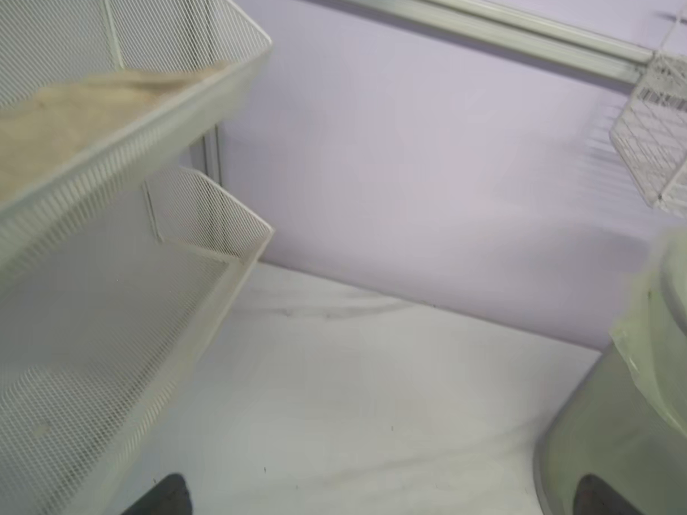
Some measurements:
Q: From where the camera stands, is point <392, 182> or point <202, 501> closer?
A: Point <202, 501>
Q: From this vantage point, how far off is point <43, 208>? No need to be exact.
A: 166mm
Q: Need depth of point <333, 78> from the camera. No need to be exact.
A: 492mm
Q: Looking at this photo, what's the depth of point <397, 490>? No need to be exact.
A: 410mm
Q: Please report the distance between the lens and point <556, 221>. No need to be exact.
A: 518mm
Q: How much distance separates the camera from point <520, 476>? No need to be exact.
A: 432mm
